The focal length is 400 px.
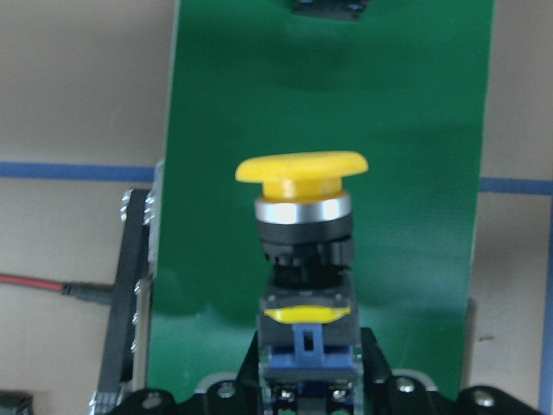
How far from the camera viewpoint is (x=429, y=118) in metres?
0.186

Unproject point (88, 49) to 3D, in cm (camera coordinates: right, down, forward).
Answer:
(-12.0, -10.1, 25.3)

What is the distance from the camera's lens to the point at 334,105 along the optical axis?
0.607ft

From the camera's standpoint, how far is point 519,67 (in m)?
0.262

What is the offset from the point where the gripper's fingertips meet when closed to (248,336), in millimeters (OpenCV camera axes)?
(-27, 3, 28)

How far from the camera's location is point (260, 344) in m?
0.120

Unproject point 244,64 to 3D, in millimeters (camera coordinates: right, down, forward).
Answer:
(-16, -66, 184)

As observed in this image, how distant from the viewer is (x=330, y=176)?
0.122 metres

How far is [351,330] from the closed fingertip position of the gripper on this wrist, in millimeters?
47

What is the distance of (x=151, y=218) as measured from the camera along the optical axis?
21.4 cm

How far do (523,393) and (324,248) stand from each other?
0.240 meters

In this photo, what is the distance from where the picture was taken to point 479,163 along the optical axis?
18.6cm

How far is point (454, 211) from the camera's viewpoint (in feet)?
0.613

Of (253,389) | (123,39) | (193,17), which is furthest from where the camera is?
(123,39)

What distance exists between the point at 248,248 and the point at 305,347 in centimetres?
7.6

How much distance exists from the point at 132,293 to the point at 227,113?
102 millimetres

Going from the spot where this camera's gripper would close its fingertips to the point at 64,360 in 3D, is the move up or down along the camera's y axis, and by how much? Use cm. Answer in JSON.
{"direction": "down", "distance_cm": 4.1}

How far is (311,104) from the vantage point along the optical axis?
7.28 inches

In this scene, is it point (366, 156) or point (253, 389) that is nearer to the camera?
point (253, 389)

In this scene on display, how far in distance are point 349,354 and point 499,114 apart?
0.218 meters

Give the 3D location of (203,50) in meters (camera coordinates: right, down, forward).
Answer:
(-0.035, -0.073, 0.184)

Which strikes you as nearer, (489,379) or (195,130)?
(195,130)

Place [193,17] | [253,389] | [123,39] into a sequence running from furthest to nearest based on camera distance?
[123,39]
[193,17]
[253,389]

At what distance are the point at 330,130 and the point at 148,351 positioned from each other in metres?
0.134

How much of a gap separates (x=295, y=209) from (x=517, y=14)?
24.4 centimetres

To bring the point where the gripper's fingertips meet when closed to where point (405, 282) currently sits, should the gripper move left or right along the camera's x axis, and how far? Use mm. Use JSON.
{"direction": "right", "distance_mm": 47}

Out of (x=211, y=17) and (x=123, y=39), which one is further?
(x=123, y=39)
